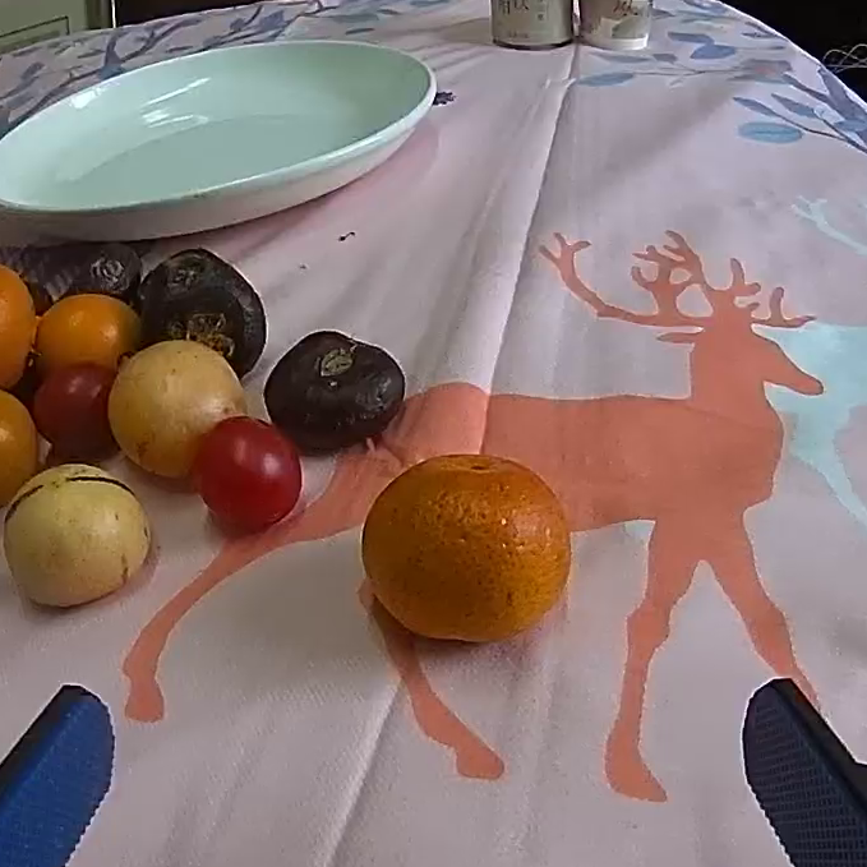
To place the white plate at column 218, row 138 at the pale yellow round fruit at column 169, row 391, would a person move it down or up in the picture?
(A) down
(B) up
(A) down

is the pale yellow round fruit at column 169, row 391 more than 10 cm across
(A) Yes
(B) No
(B) No

For moving the white plate at column 218, row 138 to the dark brown fruit at column 332, row 391, state the direction in the image: up or down.
(A) up
(B) down
(B) down

Toward which side of the frame must the dark brown fruit at column 332, row 391 be moved to get to the pale yellow round fruit at column 169, row 391? Pick left or right.
(A) left
(B) right
(A) left

